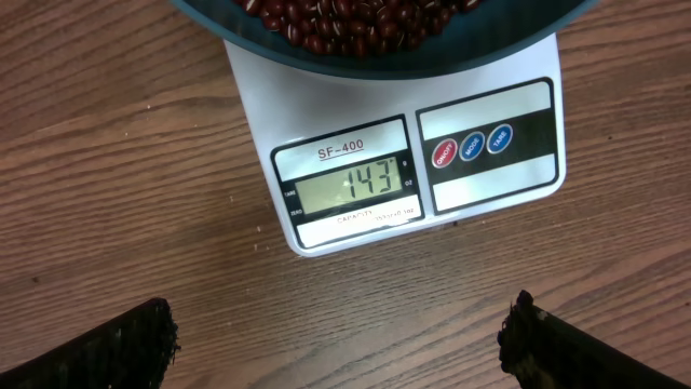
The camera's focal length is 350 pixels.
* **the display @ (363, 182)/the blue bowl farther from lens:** the display
